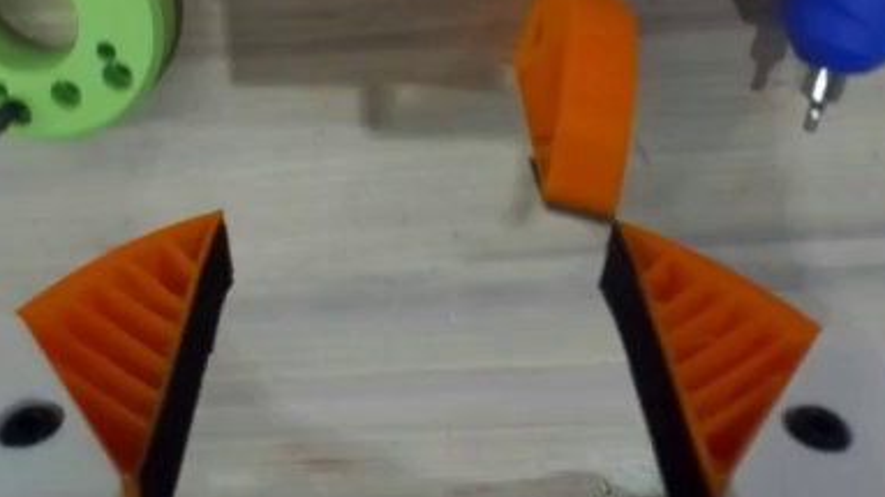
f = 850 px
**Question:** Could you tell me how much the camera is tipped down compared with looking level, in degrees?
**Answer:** 55°

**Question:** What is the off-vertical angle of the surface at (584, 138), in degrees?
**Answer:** 48°

